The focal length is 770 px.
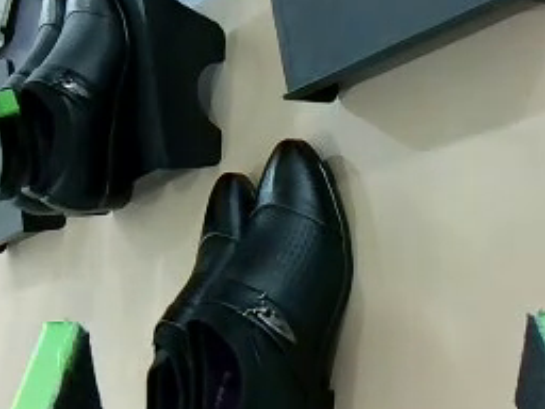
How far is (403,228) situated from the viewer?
1.832 feet

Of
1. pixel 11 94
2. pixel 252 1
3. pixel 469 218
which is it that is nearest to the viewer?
pixel 469 218

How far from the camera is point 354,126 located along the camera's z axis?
62.4 cm

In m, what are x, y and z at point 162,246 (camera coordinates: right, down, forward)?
(-0.117, 0.045, 0.821)

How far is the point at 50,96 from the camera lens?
72.0cm

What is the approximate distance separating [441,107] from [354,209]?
0.108 m

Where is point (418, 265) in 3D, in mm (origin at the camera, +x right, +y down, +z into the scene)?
(103, 44, 540)

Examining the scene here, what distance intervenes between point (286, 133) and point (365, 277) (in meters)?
0.176

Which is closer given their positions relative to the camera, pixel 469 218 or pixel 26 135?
pixel 469 218

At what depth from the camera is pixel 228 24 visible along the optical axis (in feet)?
2.666

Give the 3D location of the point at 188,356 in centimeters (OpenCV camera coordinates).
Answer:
(-6.3, 11.5, 57.4)

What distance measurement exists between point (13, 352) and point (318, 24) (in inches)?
30.19

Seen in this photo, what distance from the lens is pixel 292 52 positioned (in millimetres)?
589

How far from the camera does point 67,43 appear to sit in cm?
75.4

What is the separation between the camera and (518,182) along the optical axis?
48.7 centimetres

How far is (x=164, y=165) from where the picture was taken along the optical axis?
0.727 meters

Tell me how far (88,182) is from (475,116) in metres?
0.379

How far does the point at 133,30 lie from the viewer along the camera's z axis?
29.99 inches

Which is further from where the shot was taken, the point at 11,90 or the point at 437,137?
the point at 11,90

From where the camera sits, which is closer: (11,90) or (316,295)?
(316,295)

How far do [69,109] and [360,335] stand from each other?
353mm

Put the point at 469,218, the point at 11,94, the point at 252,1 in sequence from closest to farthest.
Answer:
the point at 469,218 → the point at 11,94 → the point at 252,1

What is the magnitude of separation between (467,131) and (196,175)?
1.124 ft
